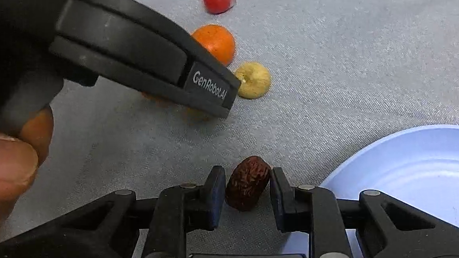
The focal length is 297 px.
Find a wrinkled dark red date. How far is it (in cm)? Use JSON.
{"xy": [248, 188], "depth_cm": 14.1}
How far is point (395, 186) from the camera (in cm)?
15.9
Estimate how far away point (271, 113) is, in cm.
21.0
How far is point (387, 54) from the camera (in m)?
0.223
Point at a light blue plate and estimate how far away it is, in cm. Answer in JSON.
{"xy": [428, 176], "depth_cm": 15.7}
